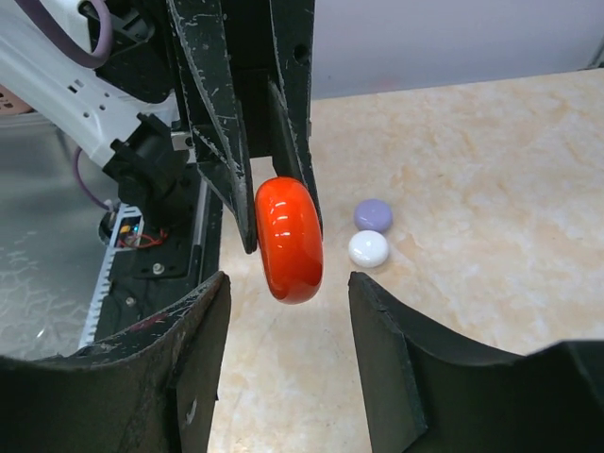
How far must I push the gripper forward so the fingertips line up with the white disc in centimetres?

About 19.0 cm.

Please say if the white disc is on the left or right of the tool.

Hmm, right.

